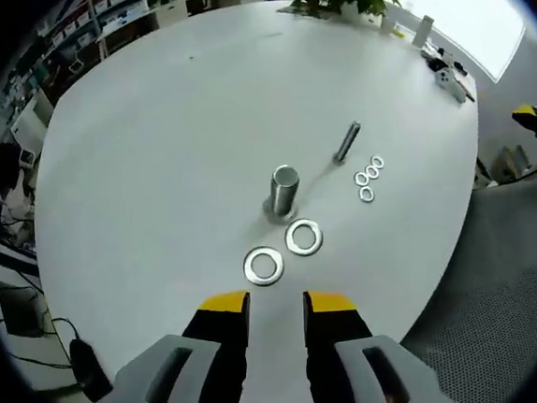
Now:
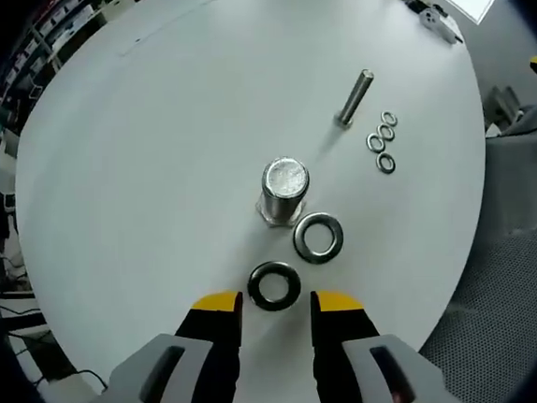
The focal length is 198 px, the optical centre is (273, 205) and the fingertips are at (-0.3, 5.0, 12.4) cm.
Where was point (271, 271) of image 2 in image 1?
[263, 254]
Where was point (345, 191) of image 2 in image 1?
[330, 209]
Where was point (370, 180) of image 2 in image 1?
[353, 206]
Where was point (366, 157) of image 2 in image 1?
[351, 188]
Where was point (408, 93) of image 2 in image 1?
[401, 144]
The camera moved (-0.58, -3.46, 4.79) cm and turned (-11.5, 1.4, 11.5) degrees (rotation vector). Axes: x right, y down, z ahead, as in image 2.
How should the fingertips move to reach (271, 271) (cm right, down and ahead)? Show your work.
Match in image 1: (263, 254)
Lens distortion: small
With the camera's turn undone = (263, 254) rotated by (11.5, -1.4, -11.5) degrees = (264, 215)
Shift in y = 215 - 271 = -56 px
Pixels from centre = 215 - 205 = 10 px
Depth = (focal length * move down - pixels from centre * move ahead) / shift = (198 * (-3.46) - 10 * 4.79) / (-56) = (-685.08 - 47.9) / (-56) = -732.98 / (-56) = 13.1 cm
Right of the camera: about -0.1 cm
Down from the camera: about 4.6 cm
Offset = (right, down, depth) - fingertips = (-0.1, 4.6, 13.1) - (-0.3, 5.0, 12.4) = (0.2, -0.4, 0.7) cm
Is that point where the fingertips would close? maybe
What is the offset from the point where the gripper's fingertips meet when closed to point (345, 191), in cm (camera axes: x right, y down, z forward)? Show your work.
Match in image 1: (330, 209)
Lens distortion: small
With the camera's turn undone = (330, 209) rotated by (11.5, -1.4, -11.5) degrees = (322, 158)
Shift in y = 158 - 191 = -33 px
Pixels from centre = 158 - 205 = -47 px
Depth = (focal length * move down - pixels from centre * move ahead) / shift = (198 * (-3.46) - (-47) * 4.79) / (-33) = (-685.08 - (-225.13)) / (-33) = -459.95 / (-33) = 13.9 cm
Right of the camera: about 5.3 cm
Down from the camera: about -1.0 cm
Offset = (right, down, depth) - fingertips = (5.3, -1.0, 13.9) - (-0.3, 5.0, 12.4) = (5.6, -6.0, 1.5) cm
Is that point where the fingertips would close? no
